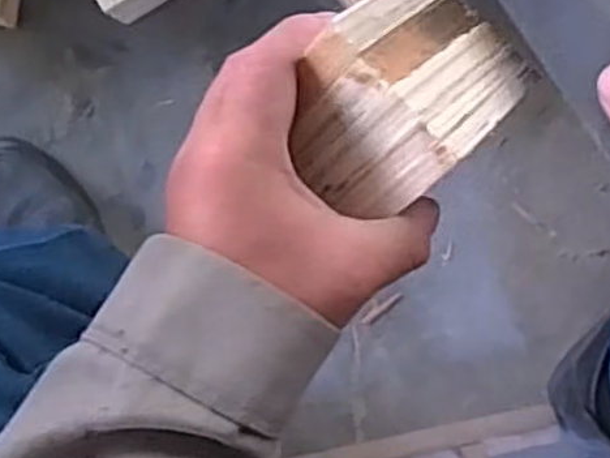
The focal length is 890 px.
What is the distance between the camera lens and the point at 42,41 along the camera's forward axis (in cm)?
80.5

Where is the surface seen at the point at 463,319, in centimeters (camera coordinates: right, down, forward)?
(13.8, 7.8, 78.9)

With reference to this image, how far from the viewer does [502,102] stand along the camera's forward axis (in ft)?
1.207

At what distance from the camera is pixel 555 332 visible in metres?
0.802

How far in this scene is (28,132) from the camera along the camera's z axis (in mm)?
808

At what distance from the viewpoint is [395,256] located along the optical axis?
0.354m

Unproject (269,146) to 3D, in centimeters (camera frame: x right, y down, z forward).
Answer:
(-1.4, -3.2, 33.8)

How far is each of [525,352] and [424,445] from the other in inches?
4.81

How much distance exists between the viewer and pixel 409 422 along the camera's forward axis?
31.60 inches

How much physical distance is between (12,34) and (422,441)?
1.714 feet

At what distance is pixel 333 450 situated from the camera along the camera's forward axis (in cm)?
79.9

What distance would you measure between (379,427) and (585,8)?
1.730 ft

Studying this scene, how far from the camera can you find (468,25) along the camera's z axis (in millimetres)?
390

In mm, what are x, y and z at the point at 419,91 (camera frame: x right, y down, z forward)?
(43, -53, 339)

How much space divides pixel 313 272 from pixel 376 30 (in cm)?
9.8

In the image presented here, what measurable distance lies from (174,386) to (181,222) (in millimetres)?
67

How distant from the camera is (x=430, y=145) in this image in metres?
0.336
